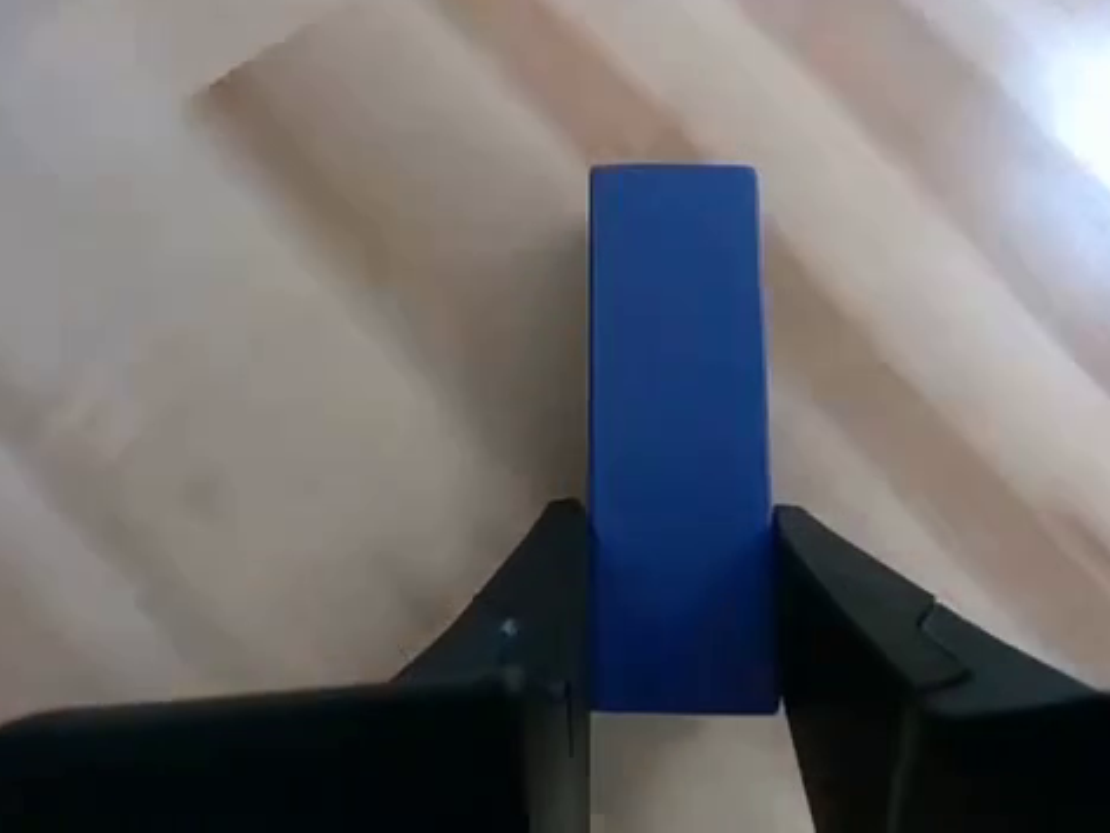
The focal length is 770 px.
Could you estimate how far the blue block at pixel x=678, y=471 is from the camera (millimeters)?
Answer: Around 91 mm.
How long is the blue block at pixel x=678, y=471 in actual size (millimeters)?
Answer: I'd put the blue block at pixel x=678, y=471 at 66 mm.
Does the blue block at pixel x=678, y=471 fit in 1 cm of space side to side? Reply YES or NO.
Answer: NO
